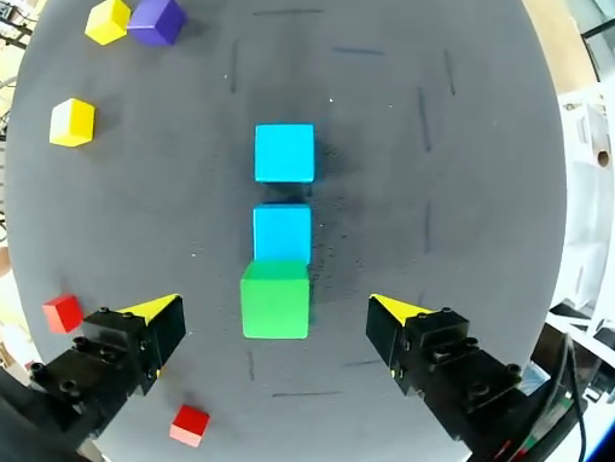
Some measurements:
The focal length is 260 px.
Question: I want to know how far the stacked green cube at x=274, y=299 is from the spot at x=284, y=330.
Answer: 1.7 centimeters

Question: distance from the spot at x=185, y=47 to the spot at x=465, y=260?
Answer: 26.6 centimeters

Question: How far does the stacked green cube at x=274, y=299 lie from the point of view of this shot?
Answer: 10.5 centimeters

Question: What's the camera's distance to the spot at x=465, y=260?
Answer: 17.1 centimeters

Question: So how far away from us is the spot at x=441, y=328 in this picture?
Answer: 7.0 centimeters

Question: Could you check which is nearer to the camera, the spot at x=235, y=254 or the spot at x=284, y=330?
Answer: the spot at x=284, y=330

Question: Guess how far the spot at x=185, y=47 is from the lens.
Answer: 13.5 centimeters

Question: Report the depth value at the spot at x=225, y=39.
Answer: 13.6 centimeters

